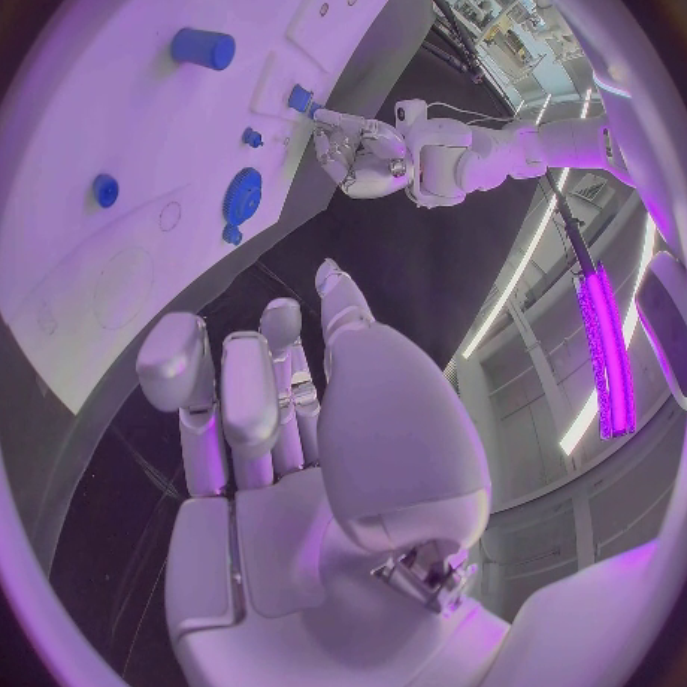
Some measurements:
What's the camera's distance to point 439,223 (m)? 0.950 m
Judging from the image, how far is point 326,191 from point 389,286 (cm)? 59.9 cm
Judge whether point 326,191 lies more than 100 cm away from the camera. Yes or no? no
